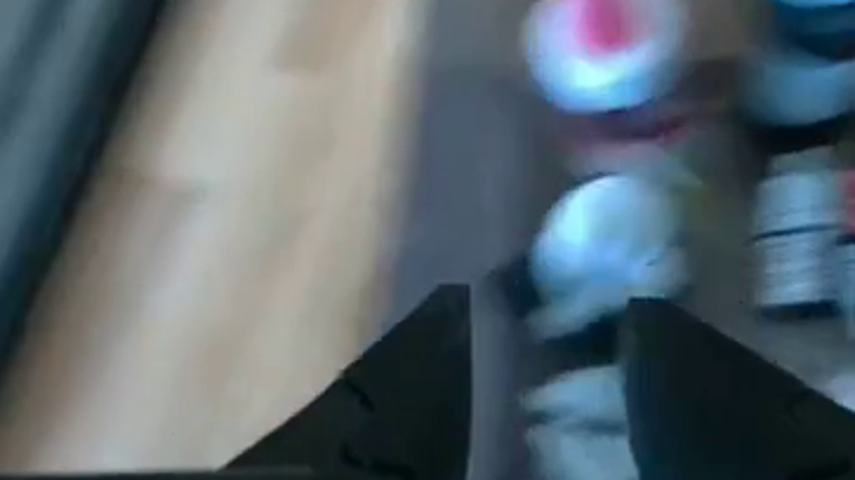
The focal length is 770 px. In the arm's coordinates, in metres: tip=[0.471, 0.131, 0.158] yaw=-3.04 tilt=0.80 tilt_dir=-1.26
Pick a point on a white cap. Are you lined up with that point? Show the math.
White cap: at (604, 29)
Going straight down, the gripper lands at: (616, 438)
Gap right in the picture ≈ 0.008 m
Gap up in the picture ≈ 0.113 m
Picture right, in the arm's axes = (cos(yaw), sin(yaw)) = (cos(-3.04), sin(-3.04)) = (-0.995, -0.101)
Picture up, in the arm's axes = (-sin(yaw), cos(yaw)) = (0.101, -0.995)
Move = gap right × picture right + gap up × picture up = 0.008 × (-0.995, -0.101) + 0.113 × (0.101, -0.995) = (0.003, -0.113) m
Target = tip + move = (0.471, 0.131) + (0.003, -0.113) = (0.474, 0.018) m
Length of the move = √(0.003² + (-0.113)²) = 0.113 m
Lined up (within 0.02 m)? 0.113 ≥ 0.02, so no
